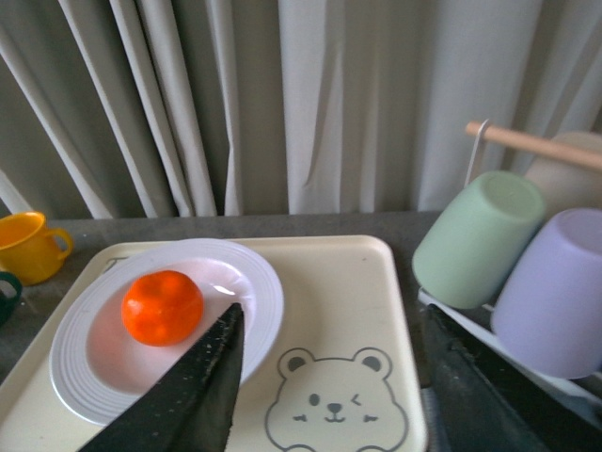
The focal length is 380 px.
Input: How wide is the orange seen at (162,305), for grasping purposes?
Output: 0.074 m
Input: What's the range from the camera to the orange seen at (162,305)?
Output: 0.340 m
